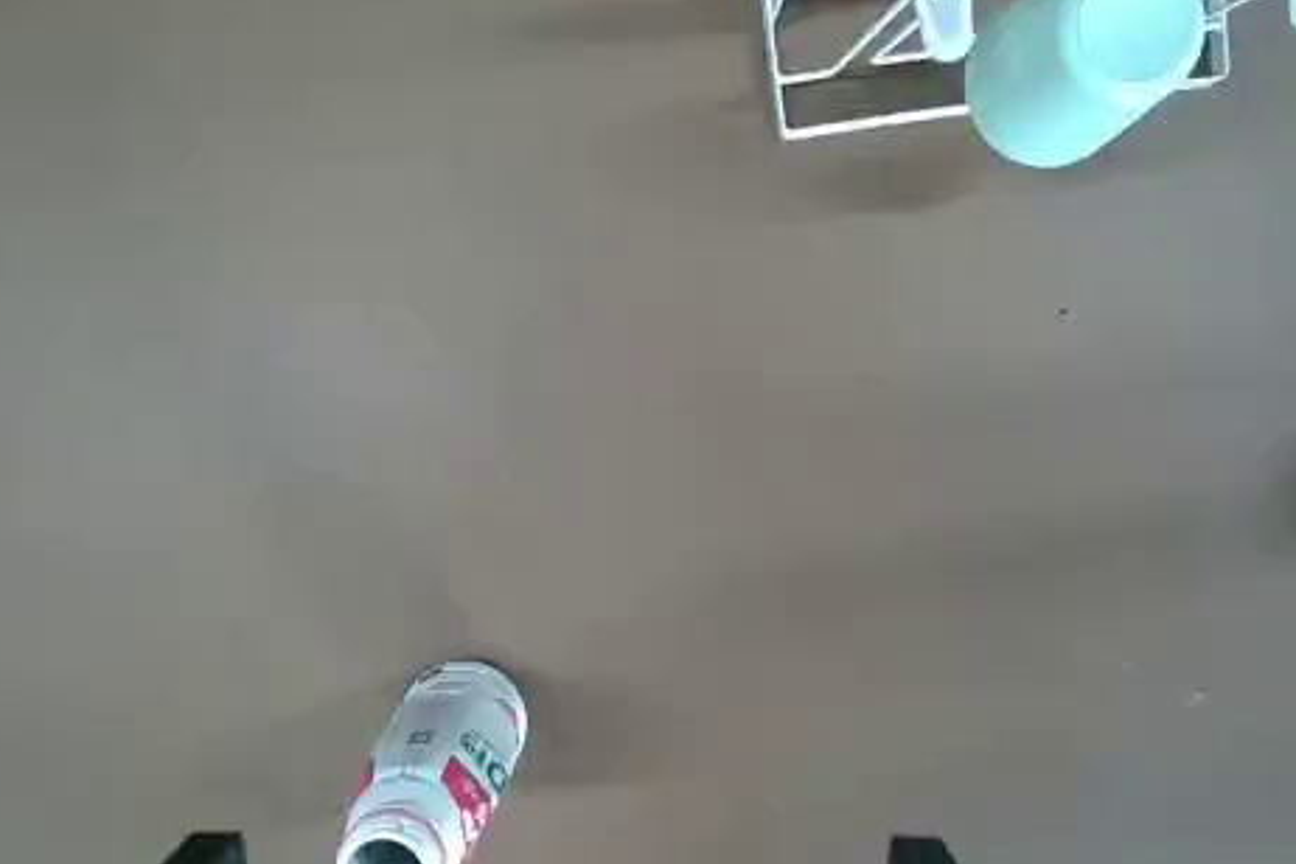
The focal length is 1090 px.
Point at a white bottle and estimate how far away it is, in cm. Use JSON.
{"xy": [450, 747], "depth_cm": 46.7}
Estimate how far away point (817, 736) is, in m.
0.595
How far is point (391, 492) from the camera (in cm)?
58.1
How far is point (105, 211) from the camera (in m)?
0.566
